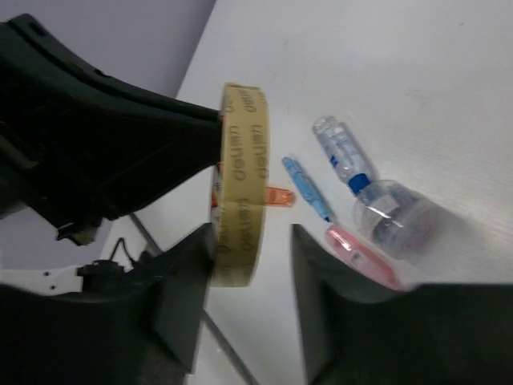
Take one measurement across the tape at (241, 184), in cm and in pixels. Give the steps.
Physical span ≈ 8.9 cm
Edge pixels: (230, 285), (249, 87)
Span in the image = √((249 − 230)² + (285 − 87)²) = 199 px
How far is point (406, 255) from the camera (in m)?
0.293
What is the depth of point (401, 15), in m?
0.364
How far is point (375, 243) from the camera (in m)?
0.285
